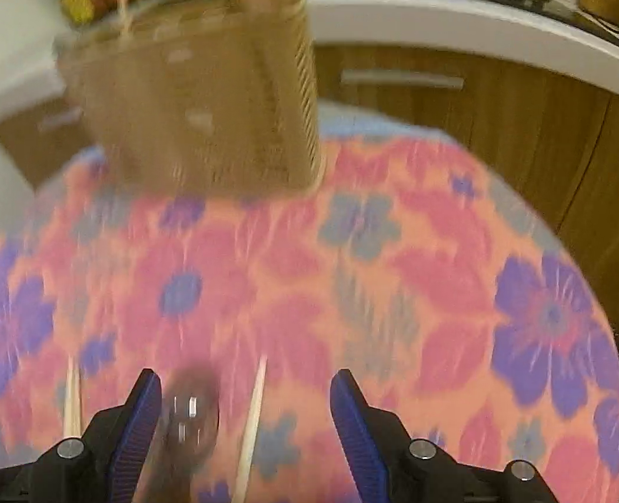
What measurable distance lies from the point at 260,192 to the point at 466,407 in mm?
211

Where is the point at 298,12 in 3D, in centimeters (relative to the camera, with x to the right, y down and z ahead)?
(0.0, -13.9, 17.7)

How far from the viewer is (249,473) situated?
161 millimetres

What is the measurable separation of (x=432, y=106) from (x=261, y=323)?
0.35 meters

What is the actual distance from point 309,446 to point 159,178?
239 mm

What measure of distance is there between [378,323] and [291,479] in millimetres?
102

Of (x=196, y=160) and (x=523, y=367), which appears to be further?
(x=196, y=160)

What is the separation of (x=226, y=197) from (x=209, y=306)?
10.1 cm

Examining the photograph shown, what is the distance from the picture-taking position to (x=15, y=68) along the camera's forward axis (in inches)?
19.01

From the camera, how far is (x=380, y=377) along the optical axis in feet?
0.63

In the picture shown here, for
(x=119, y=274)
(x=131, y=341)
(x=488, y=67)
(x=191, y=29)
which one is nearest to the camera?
(x=191, y=29)

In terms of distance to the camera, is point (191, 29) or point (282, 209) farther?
point (282, 209)

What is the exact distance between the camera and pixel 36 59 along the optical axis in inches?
19.10

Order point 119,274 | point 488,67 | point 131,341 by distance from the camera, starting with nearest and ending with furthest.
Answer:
point 131,341 < point 119,274 < point 488,67

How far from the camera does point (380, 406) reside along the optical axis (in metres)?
0.18

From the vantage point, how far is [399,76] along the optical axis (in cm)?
38.1

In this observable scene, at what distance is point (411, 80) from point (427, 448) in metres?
0.41

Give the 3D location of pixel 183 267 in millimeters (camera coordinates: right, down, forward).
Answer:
(-89, 11, 247)

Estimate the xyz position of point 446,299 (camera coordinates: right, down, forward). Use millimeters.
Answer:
(88, 28, 218)

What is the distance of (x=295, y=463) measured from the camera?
0.538ft

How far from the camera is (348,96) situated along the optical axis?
0.41 metres

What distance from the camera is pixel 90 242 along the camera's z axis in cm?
27.4

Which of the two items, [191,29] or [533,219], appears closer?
[191,29]
